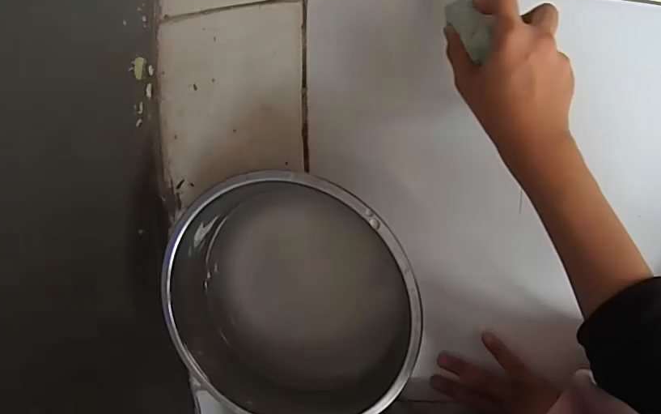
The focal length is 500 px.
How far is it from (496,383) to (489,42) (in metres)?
0.313

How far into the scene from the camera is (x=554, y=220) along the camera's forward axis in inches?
11.51

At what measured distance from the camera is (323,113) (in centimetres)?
45.4

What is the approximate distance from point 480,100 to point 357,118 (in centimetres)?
14.5

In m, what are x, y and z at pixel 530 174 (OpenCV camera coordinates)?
(0.127, -0.023, 0.303)

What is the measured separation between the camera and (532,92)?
11.79 inches

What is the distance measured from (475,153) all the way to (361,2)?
172 mm

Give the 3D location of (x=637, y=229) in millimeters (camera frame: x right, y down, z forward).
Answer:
(277, 16, 393)

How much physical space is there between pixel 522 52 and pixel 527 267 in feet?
0.690

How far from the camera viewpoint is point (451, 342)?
17.99 inches

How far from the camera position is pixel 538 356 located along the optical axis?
42.6 centimetres

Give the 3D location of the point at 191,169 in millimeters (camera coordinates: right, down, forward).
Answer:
(-142, -39, 494)

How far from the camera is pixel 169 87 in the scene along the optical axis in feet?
1.586

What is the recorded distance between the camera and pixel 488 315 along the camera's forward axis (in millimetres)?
442

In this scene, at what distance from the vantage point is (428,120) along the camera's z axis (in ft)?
1.436

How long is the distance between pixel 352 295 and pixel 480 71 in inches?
8.88

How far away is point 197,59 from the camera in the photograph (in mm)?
470
